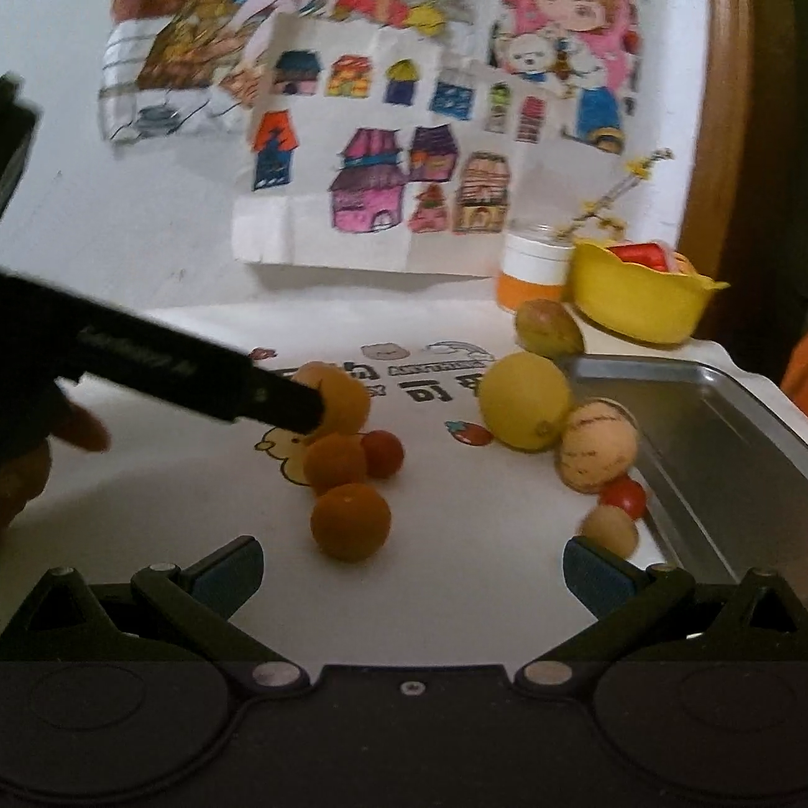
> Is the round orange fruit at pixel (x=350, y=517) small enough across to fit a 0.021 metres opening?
no
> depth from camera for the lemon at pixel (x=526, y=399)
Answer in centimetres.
about 25.9 centimetres
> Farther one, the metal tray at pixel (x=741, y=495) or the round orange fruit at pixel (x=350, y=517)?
the metal tray
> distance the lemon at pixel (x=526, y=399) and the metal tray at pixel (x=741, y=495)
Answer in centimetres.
about 17.1 centimetres
